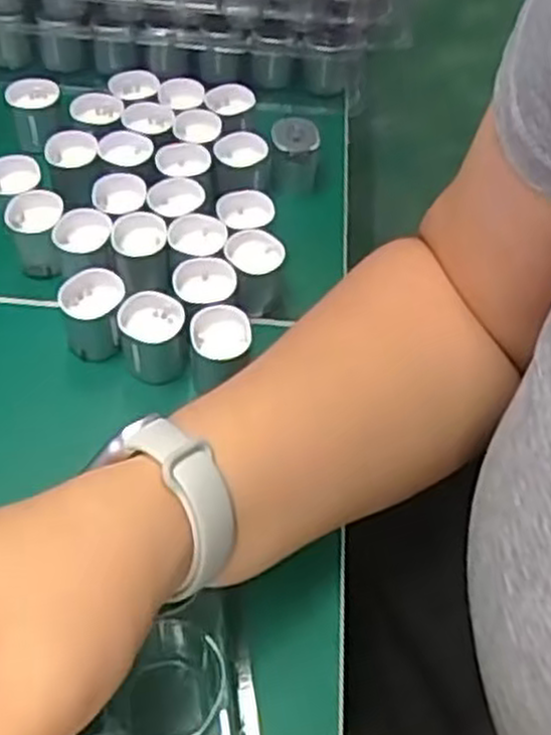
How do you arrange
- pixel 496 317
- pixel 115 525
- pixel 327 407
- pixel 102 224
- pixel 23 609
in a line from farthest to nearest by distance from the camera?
pixel 102 224, pixel 496 317, pixel 327 407, pixel 115 525, pixel 23 609

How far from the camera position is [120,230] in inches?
16.47

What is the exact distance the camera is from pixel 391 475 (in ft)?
1.115

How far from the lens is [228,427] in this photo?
288 mm

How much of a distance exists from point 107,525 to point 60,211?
0.224 m

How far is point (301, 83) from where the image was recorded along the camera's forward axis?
0.530 metres

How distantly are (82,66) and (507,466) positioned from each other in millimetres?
414

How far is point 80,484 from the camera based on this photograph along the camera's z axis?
0.260m

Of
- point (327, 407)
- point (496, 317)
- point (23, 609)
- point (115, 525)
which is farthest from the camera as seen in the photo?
point (496, 317)

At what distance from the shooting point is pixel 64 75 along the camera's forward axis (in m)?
0.537

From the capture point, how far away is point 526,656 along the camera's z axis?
0.804 feet

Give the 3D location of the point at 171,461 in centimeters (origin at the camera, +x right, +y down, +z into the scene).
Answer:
(-3.3, 2.9, 26.2)

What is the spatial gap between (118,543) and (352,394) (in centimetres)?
10.8

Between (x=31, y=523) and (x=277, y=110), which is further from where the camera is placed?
(x=277, y=110)

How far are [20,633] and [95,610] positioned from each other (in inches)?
0.79

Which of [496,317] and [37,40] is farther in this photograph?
[37,40]

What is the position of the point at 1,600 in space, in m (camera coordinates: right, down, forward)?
(-0.072, 0.060, 0.226)

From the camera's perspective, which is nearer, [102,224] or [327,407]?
[327,407]

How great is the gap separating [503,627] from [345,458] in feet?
0.282

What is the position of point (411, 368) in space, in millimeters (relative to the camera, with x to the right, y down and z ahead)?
(56, -1, 330)

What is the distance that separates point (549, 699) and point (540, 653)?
0.037 ft

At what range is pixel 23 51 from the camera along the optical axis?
52.5cm

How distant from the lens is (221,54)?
19.88 inches
